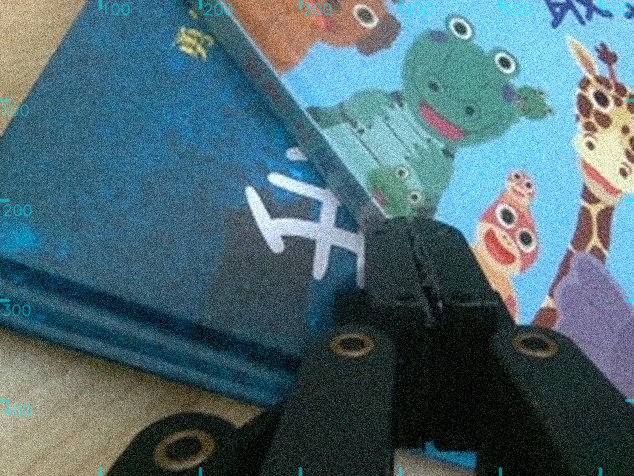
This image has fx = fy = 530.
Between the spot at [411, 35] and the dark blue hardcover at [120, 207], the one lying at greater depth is the spot at [411, 35].
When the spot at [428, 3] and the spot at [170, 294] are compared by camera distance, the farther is the spot at [428, 3].
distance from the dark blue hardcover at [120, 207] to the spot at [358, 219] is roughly 0.047 metres
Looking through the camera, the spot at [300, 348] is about 0.101 metres away.
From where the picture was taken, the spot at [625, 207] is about 0.130 metres away.
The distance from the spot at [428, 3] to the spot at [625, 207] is 0.072 metres.
